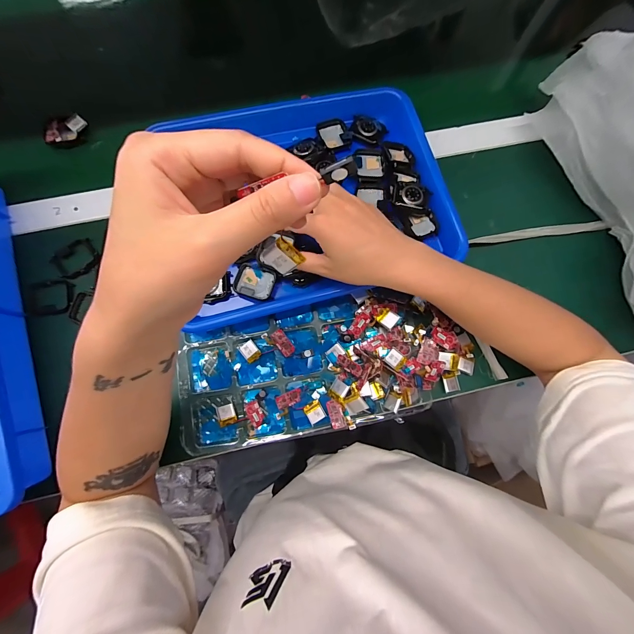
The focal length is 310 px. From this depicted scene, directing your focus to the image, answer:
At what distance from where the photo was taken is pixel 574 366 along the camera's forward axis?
268 mm

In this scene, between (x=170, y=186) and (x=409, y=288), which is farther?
(x=409, y=288)

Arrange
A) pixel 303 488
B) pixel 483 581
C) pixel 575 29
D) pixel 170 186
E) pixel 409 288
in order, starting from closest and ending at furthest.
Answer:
pixel 170 186 → pixel 483 581 → pixel 409 288 → pixel 303 488 → pixel 575 29

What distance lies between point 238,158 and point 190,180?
0.073 feet

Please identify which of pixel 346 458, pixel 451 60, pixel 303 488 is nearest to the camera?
pixel 303 488

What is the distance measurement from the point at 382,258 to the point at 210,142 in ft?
0.580

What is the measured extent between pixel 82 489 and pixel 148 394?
10.5 centimetres

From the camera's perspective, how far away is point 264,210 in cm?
12.2

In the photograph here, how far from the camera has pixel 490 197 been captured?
44.0cm

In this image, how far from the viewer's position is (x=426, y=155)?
0.358 meters

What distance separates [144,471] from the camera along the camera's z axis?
249mm

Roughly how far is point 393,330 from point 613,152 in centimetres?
30.3

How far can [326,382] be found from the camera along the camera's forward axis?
32.9 centimetres

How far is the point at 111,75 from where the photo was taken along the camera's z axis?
0.819 meters

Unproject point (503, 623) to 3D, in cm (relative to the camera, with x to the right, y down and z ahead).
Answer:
(10.2, 16.7, 16.6)

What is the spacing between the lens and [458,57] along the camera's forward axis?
4.662ft

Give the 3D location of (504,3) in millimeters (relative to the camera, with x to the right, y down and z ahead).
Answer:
(739, -1239, 1206)

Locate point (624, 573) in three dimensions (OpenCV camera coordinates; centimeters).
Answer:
(17.4, 14.5, 17.3)

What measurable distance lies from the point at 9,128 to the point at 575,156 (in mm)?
1573

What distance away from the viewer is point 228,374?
1.084 ft

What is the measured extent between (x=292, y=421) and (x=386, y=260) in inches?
7.50

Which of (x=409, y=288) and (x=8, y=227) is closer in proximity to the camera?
(x=409, y=288)

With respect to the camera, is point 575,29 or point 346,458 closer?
point 346,458
